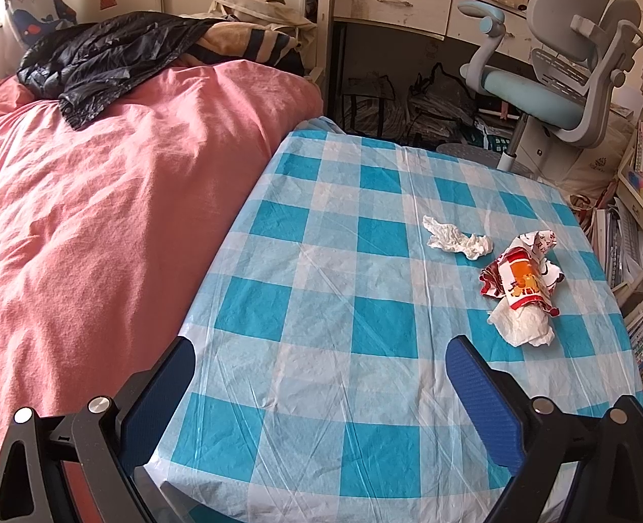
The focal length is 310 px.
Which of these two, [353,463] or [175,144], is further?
[175,144]

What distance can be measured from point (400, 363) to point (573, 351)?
189mm

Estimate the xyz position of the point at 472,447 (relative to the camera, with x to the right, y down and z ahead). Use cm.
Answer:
(10.6, 13.2, 17.5)

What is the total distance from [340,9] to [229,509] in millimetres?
1191

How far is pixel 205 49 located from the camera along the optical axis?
0.50 m

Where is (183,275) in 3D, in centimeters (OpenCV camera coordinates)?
(-12.0, 1.2, 25.3)

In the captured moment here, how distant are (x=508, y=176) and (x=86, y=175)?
23.40 inches

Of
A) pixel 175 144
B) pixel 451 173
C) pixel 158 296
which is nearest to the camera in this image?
pixel 158 296

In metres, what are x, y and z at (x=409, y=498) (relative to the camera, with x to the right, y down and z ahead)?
(0.055, 0.150, 0.151)

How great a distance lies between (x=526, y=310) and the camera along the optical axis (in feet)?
0.75

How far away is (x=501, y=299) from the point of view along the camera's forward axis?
0.885 ft

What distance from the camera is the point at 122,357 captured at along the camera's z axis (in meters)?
0.19

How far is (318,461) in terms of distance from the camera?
0.552 feet

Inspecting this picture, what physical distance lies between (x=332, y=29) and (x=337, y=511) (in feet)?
3.79

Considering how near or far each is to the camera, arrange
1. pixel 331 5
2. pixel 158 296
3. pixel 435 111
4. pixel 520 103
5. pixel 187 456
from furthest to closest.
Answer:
pixel 435 111
pixel 331 5
pixel 520 103
pixel 158 296
pixel 187 456

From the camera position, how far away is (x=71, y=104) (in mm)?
351

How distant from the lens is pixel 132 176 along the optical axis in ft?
0.90

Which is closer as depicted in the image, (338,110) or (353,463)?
(353,463)

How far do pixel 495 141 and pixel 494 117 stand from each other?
5.94 inches

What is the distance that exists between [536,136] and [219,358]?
49.76 inches

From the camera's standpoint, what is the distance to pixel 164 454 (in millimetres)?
156

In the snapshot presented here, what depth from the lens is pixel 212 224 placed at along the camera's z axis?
11.78 inches

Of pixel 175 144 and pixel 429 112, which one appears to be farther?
pixel 429 112
